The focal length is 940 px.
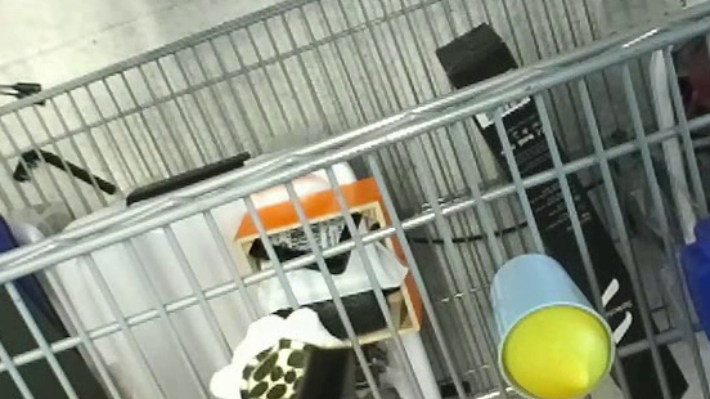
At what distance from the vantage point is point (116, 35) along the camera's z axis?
112.1 centimetres

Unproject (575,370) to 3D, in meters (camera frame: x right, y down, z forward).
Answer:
(0.090, 0.069, 0.373)

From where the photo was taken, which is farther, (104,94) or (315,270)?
(104,94)

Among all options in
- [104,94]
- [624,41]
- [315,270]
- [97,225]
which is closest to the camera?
[624,41]

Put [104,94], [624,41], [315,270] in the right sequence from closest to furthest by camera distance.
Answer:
[624,41]
[315,270]
[104,94]

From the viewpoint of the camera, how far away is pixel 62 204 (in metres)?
1.169

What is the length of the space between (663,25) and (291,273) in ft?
1.573

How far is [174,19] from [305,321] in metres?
0.730

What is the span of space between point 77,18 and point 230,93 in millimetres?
195

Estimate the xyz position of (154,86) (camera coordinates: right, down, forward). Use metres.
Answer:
(-0.219, -0.123, 1.086)

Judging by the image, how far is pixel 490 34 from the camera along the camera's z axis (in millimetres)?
927

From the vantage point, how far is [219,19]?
1.103 meters

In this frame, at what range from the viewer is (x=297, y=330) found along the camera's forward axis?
0.440 m

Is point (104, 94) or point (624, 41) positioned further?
point (104, 94)

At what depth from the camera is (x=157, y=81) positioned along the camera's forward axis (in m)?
1.084

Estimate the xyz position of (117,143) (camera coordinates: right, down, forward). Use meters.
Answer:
(-0.270, -0.062, 1.126)

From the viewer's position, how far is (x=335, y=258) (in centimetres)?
82.0

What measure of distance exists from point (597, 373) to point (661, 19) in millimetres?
159

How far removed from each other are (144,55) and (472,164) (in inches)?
14.30

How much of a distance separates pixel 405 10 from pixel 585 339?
0.693 metres

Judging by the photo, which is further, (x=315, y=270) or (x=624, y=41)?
(x=315, y=270)

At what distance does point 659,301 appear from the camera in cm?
99.0

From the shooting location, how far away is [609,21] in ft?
3.285
